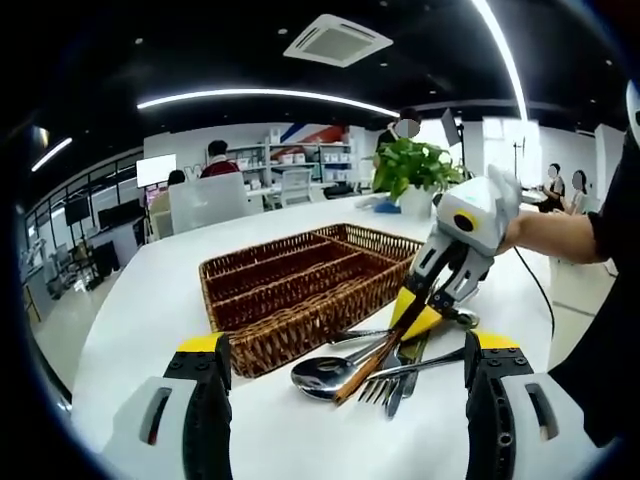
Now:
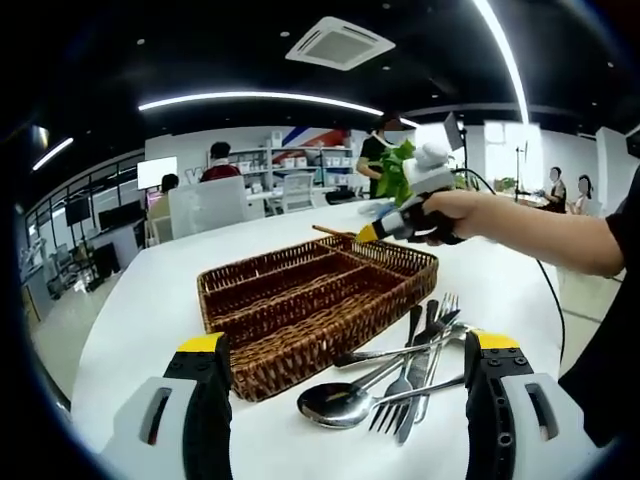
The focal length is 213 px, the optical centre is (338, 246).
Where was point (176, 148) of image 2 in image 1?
[175, 146]
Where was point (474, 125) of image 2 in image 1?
[473, 121]
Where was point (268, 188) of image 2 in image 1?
[266, 184]
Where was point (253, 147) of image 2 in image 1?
[251, 144]
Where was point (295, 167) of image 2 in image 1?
[293, 163]
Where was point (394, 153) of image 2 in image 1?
[390, 148]
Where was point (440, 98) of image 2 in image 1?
[438, 94]
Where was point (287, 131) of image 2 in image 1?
[285, 128]
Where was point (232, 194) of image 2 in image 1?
[231, 190]
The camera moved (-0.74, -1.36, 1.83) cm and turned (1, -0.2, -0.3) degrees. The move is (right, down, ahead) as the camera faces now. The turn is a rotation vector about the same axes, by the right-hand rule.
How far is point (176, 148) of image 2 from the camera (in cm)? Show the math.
Match in image 1: (175, 146)
Lens distortion: too large to triangulate
Depth ≈ 284.4 cm
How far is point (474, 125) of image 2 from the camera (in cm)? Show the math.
Match in image 1: (473, 121)
Lens distortion: too large to triangulate
Depth ≈ 344.0 cm
